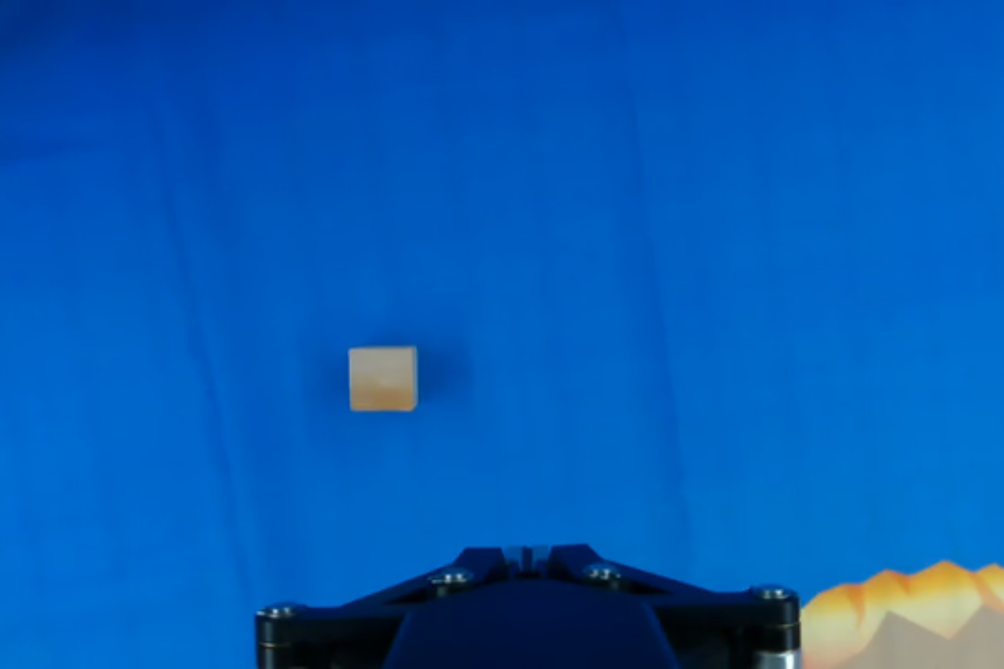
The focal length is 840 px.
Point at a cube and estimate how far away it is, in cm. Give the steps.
Pixel: (380, 378)
Endpoints: (350, 379), (417, 379)
Size in pixels = 417 − 350 = 67 px
True size ≈ 3.3 cm
Depth = focal length × true size / size in pixels = 840 × 3.3 / 67 = 41.4 cm
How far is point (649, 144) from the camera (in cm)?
43.8
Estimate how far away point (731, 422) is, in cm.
45.0
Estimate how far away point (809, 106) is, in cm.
44.0
